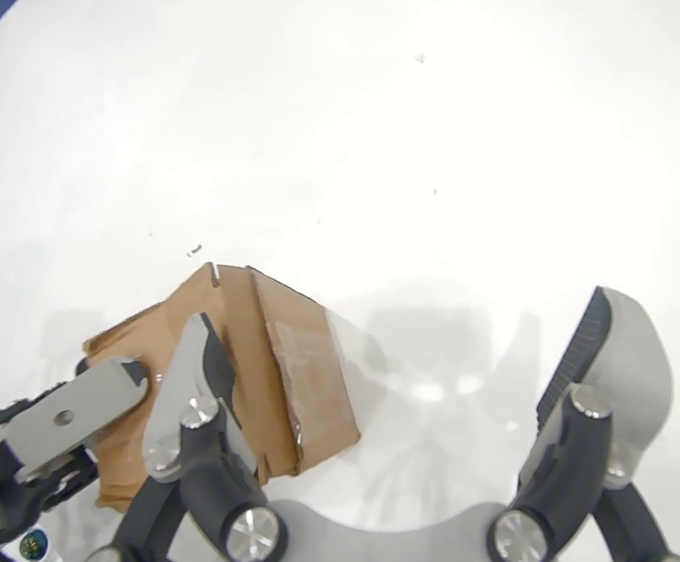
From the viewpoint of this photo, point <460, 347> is 19.2 centimeters away.
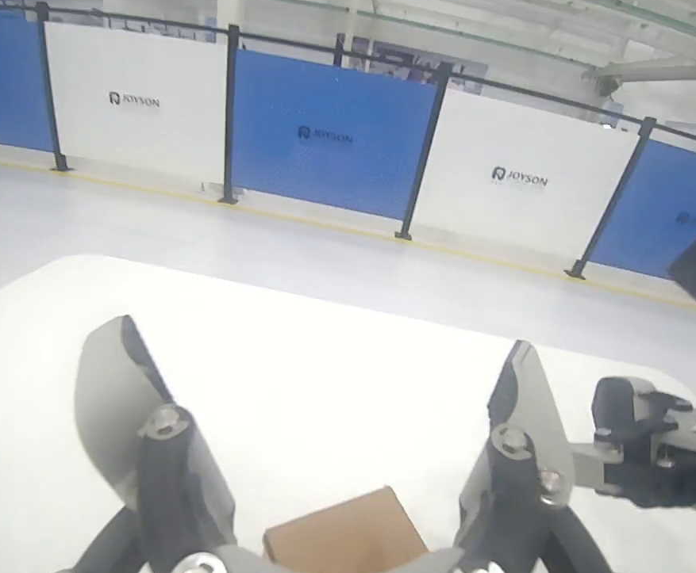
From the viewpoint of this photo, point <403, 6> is 465.7 centimeters away.
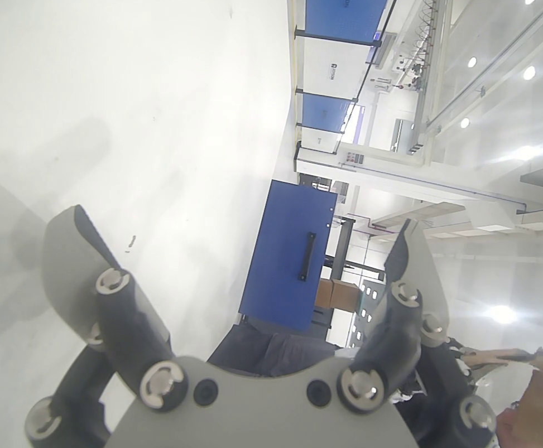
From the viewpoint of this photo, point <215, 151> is 26.9 centimeters away.
